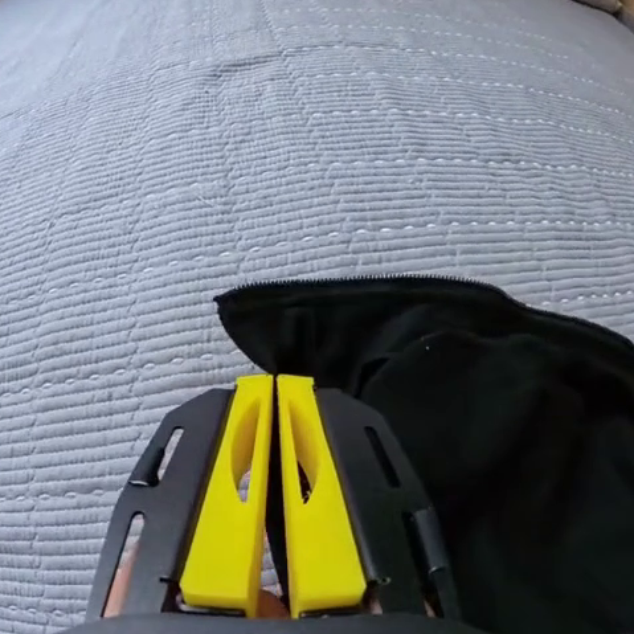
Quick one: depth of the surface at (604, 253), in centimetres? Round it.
Approx. 28 cm
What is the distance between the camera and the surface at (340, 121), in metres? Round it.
Approx. 0.33 m
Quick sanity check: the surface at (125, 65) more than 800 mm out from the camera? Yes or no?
No
